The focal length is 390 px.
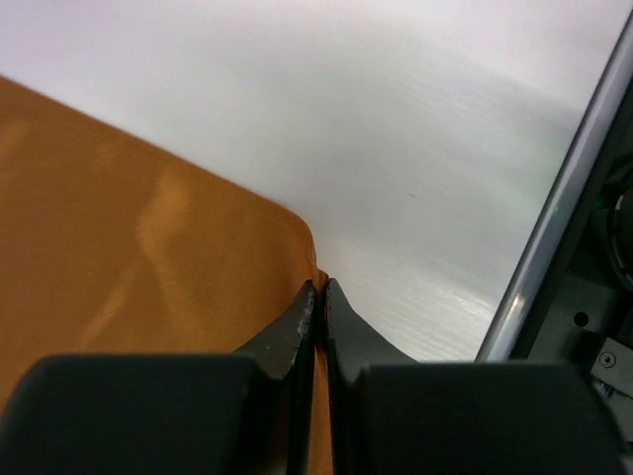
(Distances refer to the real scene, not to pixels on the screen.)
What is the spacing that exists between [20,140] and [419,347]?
0.194m

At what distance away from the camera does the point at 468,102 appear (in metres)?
0.172

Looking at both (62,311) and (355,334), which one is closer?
(355,334)

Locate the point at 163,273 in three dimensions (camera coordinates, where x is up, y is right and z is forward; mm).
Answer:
(-14, -67, 163)

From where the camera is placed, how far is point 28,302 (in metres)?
0.161

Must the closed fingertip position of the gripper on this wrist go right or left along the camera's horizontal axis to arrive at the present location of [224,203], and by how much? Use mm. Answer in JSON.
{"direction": "left", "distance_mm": 40}

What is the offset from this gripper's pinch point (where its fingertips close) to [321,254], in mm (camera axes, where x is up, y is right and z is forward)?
(12, 2, 18)

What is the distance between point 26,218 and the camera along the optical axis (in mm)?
163

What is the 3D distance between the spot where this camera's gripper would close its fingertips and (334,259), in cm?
2.2

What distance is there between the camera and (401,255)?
0.554 ft

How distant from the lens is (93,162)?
6.47 inches

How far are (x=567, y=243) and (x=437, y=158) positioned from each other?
0.066m

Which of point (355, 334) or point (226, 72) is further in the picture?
point (226, 72)

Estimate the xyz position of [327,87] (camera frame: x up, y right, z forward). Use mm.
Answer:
(67, 3, 170)

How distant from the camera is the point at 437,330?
0.168m

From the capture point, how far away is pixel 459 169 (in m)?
0.171

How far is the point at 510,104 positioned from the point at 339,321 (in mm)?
134

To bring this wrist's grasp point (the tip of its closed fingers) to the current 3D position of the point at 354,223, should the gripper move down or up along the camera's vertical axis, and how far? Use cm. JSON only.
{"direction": "up", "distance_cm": 2.6}

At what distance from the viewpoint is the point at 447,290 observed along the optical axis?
169mm

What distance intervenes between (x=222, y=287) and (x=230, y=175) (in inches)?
1.89

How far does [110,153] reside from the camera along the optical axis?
0.540 feet

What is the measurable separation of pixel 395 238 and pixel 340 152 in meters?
0.044

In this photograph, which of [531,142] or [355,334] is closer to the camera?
[355,334]

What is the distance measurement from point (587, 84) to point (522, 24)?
4.0 centimetres

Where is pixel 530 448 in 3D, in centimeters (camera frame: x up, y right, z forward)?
(-1.6, 1.6, 3.0)
